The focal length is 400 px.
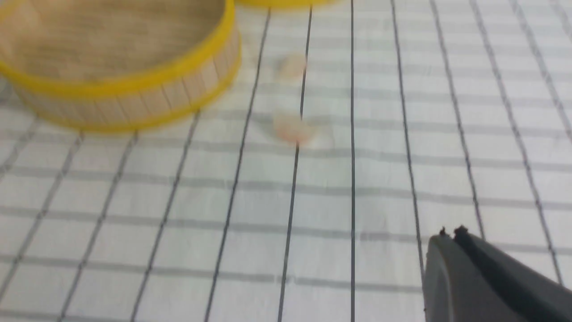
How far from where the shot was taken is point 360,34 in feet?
1.32

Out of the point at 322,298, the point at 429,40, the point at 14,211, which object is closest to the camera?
the point at 322,298

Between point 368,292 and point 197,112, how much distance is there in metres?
0.20

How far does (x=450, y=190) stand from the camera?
0.31 meters

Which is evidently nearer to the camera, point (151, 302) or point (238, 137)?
point (151, 302)

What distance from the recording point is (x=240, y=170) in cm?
32.0

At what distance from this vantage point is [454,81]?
0.37 metres

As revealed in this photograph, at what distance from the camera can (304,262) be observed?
280 millimetres

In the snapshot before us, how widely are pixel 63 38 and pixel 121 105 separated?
0.11 meters

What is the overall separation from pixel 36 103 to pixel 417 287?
1.033ft

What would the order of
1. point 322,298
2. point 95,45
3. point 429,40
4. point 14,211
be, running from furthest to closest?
point 429,40 → point 95,45 → point 14,211 → point 322,298

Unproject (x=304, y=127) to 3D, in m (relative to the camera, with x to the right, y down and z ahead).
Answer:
(0.009, -0.035, 0.342)

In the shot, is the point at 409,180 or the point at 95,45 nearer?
the point at 409,180

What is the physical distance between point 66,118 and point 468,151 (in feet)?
1.06

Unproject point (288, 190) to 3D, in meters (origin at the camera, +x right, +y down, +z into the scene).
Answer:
(-0.005, 0.017, 0.310)

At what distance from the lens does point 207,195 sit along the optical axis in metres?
0.31

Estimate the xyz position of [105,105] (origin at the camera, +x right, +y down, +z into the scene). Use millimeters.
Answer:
(-142, -48, 306)

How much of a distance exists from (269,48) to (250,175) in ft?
0.47

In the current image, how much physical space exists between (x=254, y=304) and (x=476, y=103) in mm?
251

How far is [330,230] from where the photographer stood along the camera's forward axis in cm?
29.2

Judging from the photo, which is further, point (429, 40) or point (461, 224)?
point (429, 40)

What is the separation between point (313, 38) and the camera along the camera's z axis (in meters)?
0.40

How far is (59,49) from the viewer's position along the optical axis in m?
0.35
